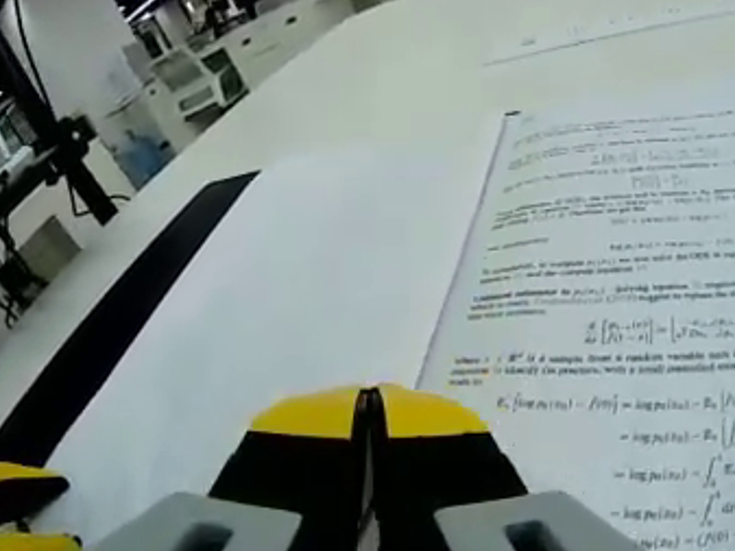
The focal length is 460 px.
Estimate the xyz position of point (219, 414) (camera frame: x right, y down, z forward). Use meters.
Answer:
(-0.056, 0.056, 0.167)

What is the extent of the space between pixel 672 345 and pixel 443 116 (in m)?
0.231

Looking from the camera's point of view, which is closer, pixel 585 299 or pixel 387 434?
pixel 387 434

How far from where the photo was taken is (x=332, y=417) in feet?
0.321

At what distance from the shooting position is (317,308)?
7.48 inches

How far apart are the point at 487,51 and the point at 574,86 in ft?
0.456

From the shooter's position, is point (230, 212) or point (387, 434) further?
point (230, 212)

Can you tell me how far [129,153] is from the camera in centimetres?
347.4

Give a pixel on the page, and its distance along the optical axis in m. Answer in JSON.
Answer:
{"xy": [690, 314], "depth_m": 0.103}

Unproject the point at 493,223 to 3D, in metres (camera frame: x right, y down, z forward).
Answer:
(0.049, -0.019, 0.174)

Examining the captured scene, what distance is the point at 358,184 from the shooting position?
259 mm

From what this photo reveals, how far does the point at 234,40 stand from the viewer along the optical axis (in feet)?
8.502

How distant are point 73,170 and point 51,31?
4.361 meters

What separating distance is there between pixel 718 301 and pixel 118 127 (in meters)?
4.457

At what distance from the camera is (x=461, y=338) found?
0.464 ft

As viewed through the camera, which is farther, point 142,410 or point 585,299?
point 142,410

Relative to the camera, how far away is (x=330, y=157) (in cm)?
30.8

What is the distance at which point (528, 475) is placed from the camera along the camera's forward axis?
9.8 cm
